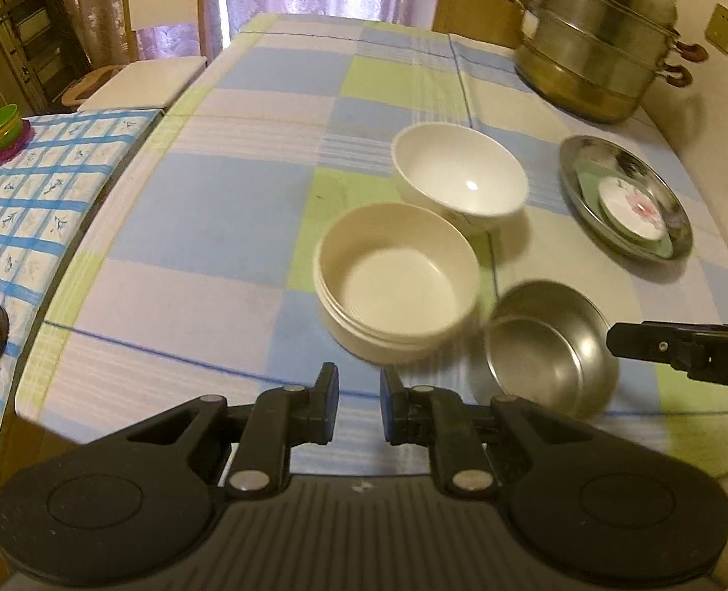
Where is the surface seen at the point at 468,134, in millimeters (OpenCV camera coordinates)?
(103, -158, 341)

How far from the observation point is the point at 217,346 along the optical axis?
0.876 ft

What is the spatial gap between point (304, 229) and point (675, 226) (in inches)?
18.17

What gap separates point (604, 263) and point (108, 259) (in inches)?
19.51

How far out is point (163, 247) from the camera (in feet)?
1.00

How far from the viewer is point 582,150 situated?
0.41 metres

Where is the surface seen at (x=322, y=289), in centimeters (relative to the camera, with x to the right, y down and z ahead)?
(-2.7, -0.4, 24.5)

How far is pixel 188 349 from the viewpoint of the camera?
0.26 m

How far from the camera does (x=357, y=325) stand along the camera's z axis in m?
0.24

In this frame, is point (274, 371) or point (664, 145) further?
point (664, 145)

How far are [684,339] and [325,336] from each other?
0.24 metres

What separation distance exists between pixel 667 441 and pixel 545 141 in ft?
1.34

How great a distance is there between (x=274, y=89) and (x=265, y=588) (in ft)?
1.75

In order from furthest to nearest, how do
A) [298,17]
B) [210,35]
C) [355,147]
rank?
1. [210,35]
2. [298,17]
3. [355,147]

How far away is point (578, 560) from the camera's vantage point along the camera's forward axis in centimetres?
3.8

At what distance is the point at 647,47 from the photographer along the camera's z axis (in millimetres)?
364

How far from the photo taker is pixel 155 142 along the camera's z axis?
1.239 ft

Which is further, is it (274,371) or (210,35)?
(210,35)

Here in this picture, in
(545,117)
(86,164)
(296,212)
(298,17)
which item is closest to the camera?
(296,212)

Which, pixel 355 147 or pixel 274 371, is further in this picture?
pixel 355 147

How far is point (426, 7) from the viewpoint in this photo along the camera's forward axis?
3.932 ft

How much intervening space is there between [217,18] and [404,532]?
73.72 inches

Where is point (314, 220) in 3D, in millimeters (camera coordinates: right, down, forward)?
(-45, -67, 338)
